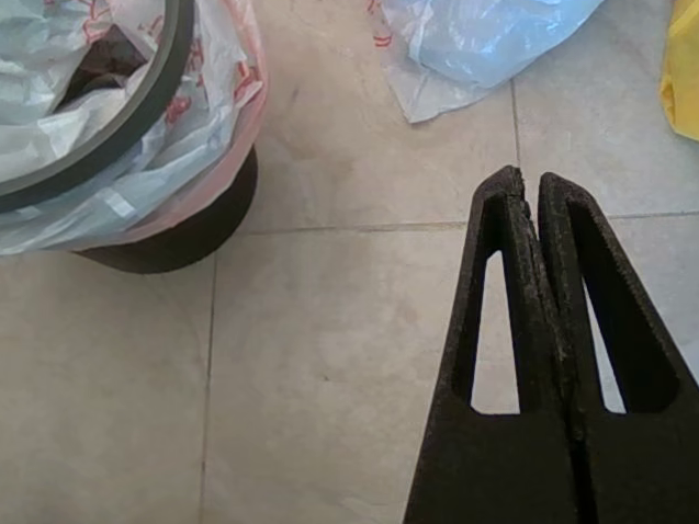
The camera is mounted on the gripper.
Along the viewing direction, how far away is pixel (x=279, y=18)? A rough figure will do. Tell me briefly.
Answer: Looks like 79 cm.
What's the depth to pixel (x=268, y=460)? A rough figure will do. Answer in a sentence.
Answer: It's 65 cm away.
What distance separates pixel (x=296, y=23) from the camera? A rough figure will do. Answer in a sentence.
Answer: It's about 78 cm away.
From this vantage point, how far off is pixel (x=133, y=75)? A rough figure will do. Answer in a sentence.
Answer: The camera is 58 cm from pixel (x=133, y=75).
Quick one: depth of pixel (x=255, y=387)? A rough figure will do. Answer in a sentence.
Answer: The camera is 67 cm from pixel (x=255, y=387).
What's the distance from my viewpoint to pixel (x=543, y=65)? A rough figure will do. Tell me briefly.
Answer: About 72 cm.
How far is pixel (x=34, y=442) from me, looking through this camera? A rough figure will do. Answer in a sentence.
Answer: It's 70 cm away.
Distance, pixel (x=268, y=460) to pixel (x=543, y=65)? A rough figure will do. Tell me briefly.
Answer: approx 47 cm
